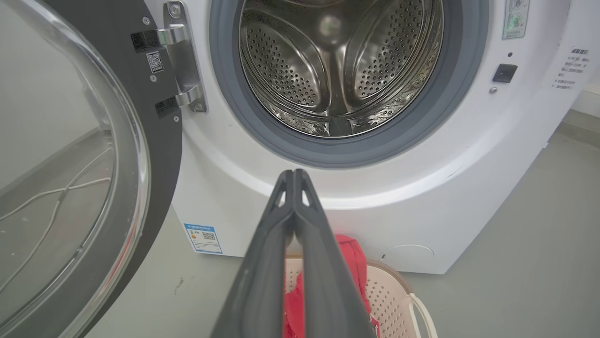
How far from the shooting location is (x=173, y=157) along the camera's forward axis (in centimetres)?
31.5

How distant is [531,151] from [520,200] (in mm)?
630

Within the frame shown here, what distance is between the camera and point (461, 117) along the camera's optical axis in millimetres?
326

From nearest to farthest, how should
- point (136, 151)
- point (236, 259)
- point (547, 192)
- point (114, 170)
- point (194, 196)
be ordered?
1. point (136, 151)
2. point (114, 170)
3. point (194, 196)
4. point (236, 259)
5. point (547, 192)

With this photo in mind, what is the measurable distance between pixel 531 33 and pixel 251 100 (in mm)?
368

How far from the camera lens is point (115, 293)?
0.203m

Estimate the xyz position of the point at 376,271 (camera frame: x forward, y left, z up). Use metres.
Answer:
(0.435, -0.148, -0.207)

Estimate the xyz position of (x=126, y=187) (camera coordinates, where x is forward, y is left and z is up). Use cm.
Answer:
(21.9, 16.4, -2.5)

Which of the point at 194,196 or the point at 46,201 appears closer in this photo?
the point at 46,201

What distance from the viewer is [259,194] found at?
1.398 ft

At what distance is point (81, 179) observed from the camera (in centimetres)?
22.3

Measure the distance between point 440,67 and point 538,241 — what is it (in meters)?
0.688

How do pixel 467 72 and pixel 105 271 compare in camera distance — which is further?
pixel 467 72

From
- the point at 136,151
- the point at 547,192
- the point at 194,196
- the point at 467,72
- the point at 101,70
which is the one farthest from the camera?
the point at 547,192

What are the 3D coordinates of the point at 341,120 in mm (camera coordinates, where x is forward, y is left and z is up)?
(724, -136, 128)

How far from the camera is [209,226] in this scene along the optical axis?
50.2cm

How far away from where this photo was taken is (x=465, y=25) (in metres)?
0.259

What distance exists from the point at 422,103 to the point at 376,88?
37.6 cm

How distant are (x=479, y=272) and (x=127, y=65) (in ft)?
2.660

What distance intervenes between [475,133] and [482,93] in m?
0.061

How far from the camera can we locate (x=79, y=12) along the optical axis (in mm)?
182

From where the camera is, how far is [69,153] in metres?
0.205

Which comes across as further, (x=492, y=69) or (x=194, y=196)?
(x=194, y=196)
